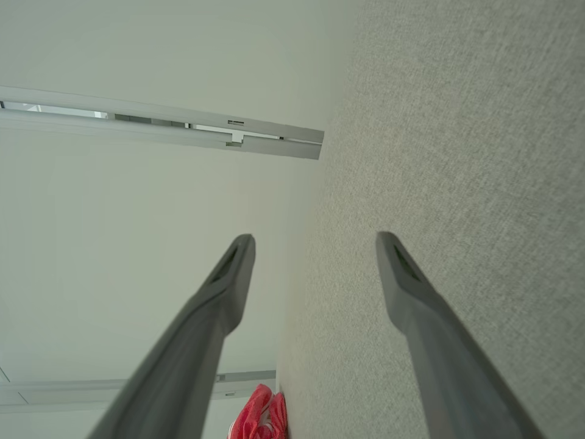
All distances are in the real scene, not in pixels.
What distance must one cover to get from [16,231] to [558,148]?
40.67 inches

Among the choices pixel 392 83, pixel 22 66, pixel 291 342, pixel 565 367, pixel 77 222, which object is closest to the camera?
pixel 565 367

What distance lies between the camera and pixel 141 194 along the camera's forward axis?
2.470ft

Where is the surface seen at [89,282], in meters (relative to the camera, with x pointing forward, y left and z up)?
(0.881, 0.585, -0.183)

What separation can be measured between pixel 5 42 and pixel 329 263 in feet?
2.39

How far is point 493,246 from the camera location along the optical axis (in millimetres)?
132

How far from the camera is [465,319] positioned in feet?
0.48

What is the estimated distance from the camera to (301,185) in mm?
793

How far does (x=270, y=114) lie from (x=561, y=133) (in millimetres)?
634

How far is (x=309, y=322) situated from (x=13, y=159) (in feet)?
2.45

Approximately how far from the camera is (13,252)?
0.79m

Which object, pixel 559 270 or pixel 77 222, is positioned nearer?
pixel 559 270

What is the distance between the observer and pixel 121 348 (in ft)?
3.46

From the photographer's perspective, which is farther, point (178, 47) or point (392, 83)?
point (178, 47)

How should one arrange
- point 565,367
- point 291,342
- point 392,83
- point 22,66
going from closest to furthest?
point 565,367
point 392,83
point 291,342
point 22,66

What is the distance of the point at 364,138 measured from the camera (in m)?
0.26

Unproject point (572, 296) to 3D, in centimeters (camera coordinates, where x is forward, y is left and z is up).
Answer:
(10.1, -10.0, -2.8)

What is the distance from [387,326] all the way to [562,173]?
0.14 meters

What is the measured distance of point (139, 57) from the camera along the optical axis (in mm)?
595

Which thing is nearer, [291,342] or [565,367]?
[565,367]

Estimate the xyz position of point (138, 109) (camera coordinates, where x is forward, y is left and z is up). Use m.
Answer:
(0.647, 0.327, 0.235)

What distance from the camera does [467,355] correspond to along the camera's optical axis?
0.204 feet

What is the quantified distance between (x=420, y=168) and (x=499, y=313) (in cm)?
9.1
